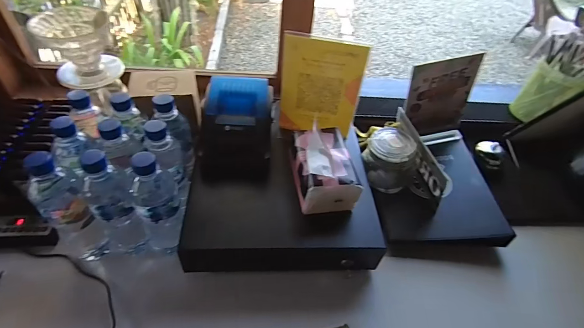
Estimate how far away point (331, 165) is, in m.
0.532
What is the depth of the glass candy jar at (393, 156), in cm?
69.0
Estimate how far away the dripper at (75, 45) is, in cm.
56.6
